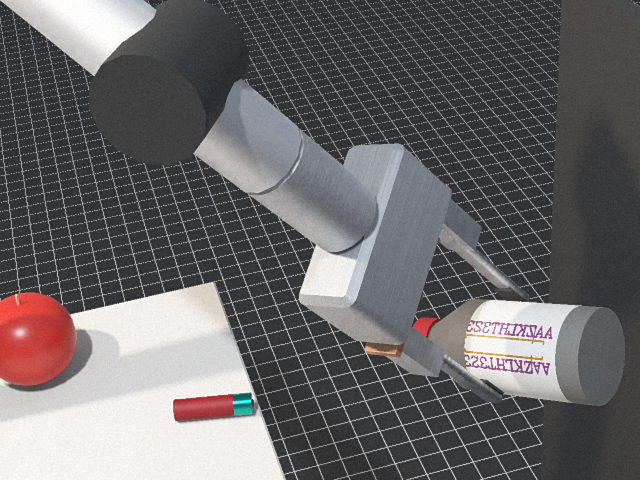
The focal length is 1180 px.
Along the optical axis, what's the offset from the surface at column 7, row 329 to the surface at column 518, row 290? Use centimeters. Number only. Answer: -24
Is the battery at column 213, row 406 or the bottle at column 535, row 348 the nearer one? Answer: bottle
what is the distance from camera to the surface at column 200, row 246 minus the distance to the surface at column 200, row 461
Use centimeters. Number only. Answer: 144
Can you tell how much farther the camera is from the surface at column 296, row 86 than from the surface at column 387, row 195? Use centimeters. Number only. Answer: 229
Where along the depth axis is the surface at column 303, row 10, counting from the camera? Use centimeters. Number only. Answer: 329
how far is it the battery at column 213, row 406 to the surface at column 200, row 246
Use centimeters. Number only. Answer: 142
